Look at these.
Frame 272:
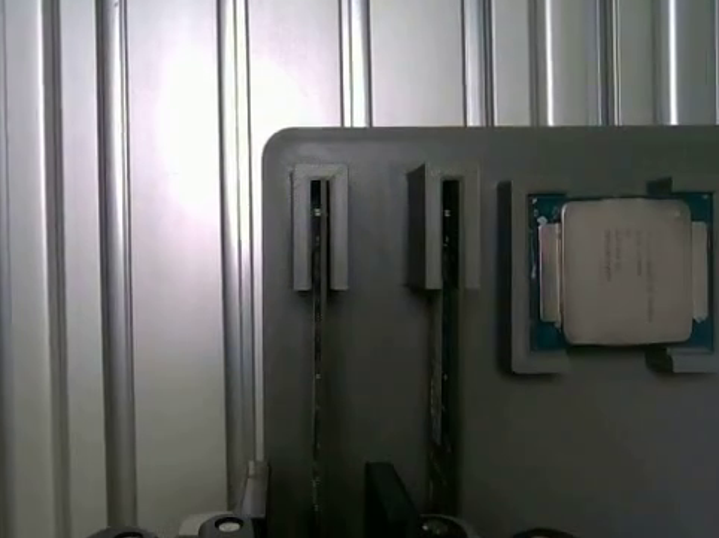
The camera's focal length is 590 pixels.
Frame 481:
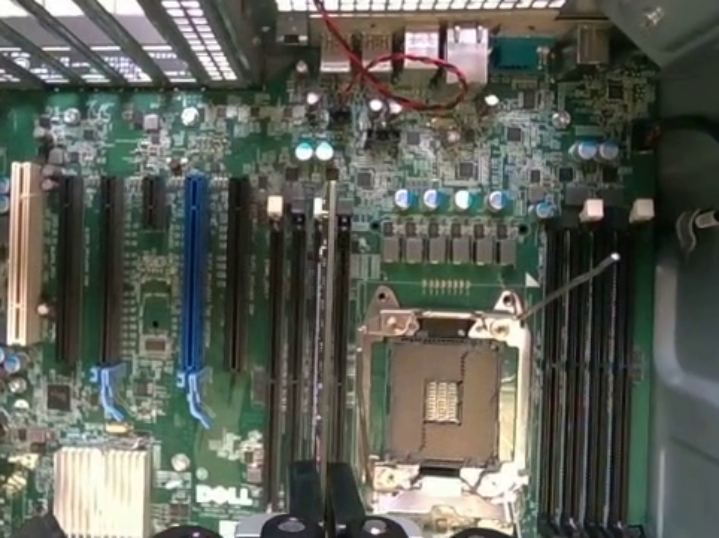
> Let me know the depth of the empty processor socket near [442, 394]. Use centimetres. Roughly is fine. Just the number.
27
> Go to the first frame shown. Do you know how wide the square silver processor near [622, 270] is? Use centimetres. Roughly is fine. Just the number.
4
